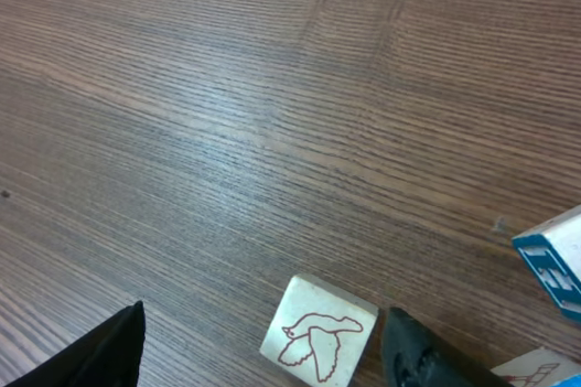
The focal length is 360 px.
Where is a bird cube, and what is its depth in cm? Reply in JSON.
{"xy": [324, 320], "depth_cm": 11.6}
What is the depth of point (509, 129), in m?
0.137
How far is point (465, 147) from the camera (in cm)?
14.1
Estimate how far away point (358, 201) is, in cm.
15.0
